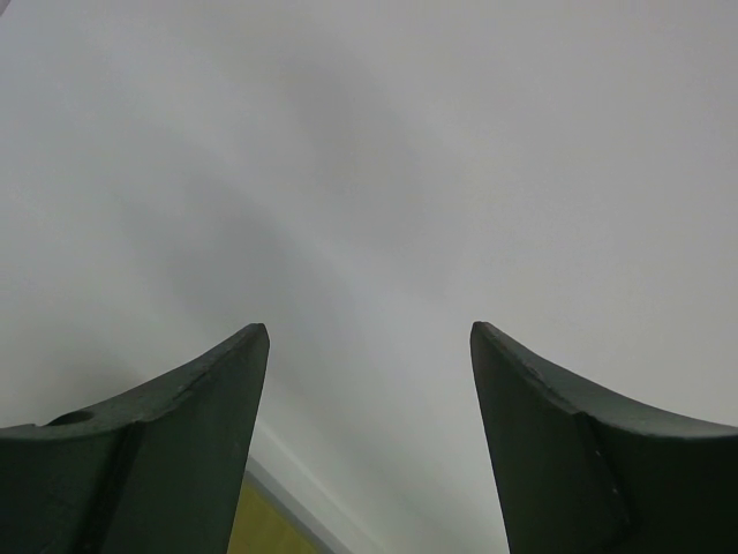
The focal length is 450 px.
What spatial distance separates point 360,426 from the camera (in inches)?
12.75

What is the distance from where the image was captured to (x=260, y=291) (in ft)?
0.99

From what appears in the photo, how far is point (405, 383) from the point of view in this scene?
312 mm

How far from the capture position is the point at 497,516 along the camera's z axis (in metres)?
0.32

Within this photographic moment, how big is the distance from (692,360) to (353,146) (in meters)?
0.25

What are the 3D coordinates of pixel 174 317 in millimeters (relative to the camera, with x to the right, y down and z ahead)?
(-138, 30, 312)

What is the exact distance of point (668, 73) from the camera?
24.5 centimetres

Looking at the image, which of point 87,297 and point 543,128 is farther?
point 87,297

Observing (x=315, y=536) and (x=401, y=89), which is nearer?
(x=401, y=89)

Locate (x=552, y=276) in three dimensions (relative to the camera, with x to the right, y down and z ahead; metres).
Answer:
(0.113, 0.000, 0.276)

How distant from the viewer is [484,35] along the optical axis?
25.3cm

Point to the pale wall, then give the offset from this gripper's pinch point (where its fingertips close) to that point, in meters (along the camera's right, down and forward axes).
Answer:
[369, 139], offset (0.001, -0.101, 0.123)

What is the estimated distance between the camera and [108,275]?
312mm

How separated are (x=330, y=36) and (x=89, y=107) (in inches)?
6.52

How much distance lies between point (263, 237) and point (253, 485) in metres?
0.18

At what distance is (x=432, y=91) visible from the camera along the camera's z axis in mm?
263

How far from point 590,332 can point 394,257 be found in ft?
0.44
